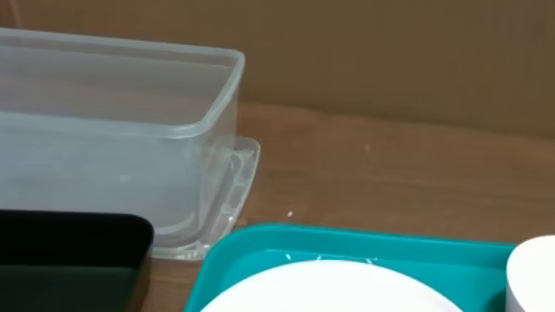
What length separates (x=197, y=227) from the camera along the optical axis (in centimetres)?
36.9

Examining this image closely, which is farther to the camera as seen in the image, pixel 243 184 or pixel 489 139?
pixel 489 139

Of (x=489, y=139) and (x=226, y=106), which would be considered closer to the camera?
(x=226, y=106)

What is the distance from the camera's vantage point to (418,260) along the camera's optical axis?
1.167 feet

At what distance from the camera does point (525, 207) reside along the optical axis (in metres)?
0.43

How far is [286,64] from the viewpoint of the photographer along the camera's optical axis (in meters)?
0.61

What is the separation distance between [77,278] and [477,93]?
1.578 feet

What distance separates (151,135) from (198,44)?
0.33 meters

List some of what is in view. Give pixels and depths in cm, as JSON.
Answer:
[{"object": "plate", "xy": [324, 295], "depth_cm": 31.7}]

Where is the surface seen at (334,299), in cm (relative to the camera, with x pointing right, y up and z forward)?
(3.9, -9.8, 31.5)

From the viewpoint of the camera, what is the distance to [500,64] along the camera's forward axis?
0.55 meters

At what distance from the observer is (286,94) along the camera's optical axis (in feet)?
2.06

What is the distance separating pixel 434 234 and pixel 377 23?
0.935 ft

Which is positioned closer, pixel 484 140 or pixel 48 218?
pixel 48 218

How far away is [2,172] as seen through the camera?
1.189ft

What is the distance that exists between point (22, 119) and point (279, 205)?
0.20 metres

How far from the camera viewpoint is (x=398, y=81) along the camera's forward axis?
1.927 ft

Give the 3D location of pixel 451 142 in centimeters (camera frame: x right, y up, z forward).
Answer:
(21.3, 1.7, 55.3)
